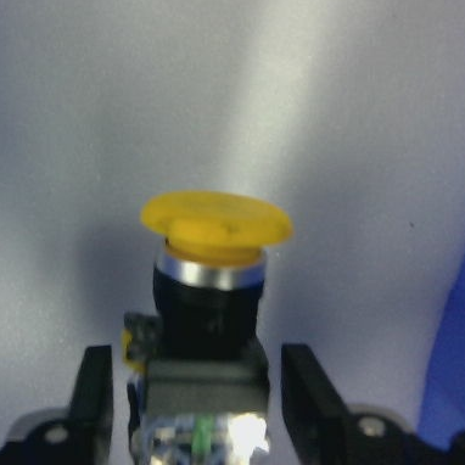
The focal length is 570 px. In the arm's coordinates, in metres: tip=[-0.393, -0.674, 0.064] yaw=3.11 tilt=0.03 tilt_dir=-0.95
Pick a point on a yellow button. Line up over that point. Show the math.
Yellow button: at (207, 227)
Going straight down, the gripper lands at: (196, 376)
Gap right in the picture ≈ 0.003 m
Gap up in the picture ≈ 0.045 m
Picture right, in the arm's axes = (cos(yaw), sin(yaw)) = (cos(3.11), sin(3.11)) = (-1.000, 0.032)
Picture up, in the arm's axes = (-sin(yaw), cos(yaw)) = (-0.032, -1.000)
Move = gap right · picture right + gap up · picture up = 0.003 · (-1.000, 0.032) + 0.045 · (-0.032, -1.000) = (-0.004, -0.045) m
Goal = tip + move = (-0.393, -0.674) + (-0.004, -0.045) = (-0.397, -0.719) m
Distance to move = √((-0.004)² + (-0.045)²) = 0.045 m
Lined up before the move (within 0.02 m)? 0.045 ≥ 0.02, so no
